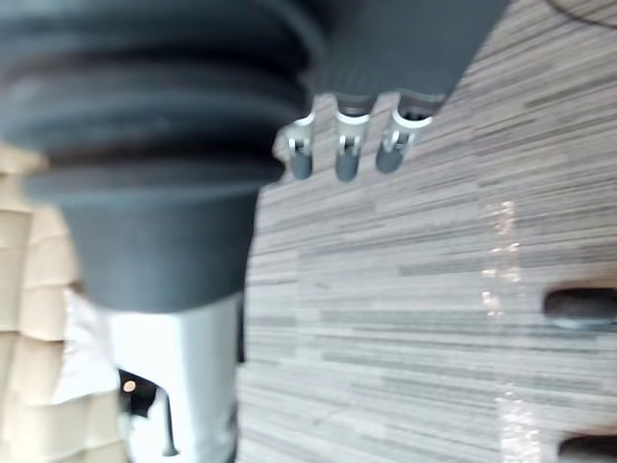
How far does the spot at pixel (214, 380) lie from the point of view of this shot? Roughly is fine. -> 5 in.
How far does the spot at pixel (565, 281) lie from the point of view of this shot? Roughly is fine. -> 19 in.
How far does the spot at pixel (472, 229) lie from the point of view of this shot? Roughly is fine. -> 22 in.
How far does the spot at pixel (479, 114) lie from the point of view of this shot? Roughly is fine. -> 24 in.
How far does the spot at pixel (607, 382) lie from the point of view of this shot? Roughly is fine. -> 17 in.
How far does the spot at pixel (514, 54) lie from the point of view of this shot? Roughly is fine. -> 23 in.
